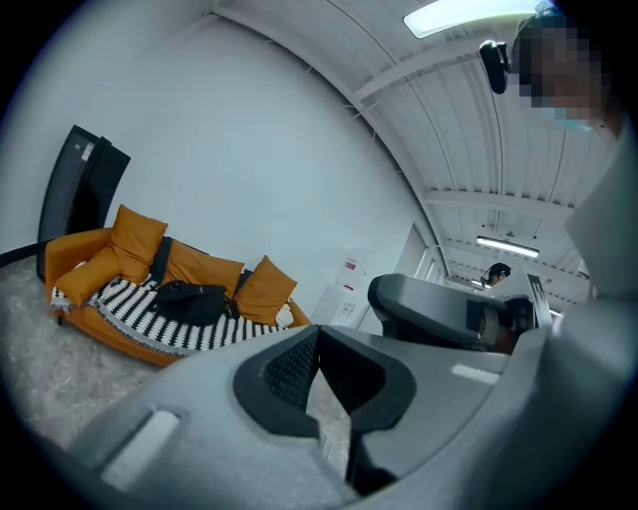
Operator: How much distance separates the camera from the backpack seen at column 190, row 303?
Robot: 69 centimeters
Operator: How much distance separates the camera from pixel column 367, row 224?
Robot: 191 centimeters
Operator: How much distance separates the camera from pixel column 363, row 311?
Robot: 232 centimeters
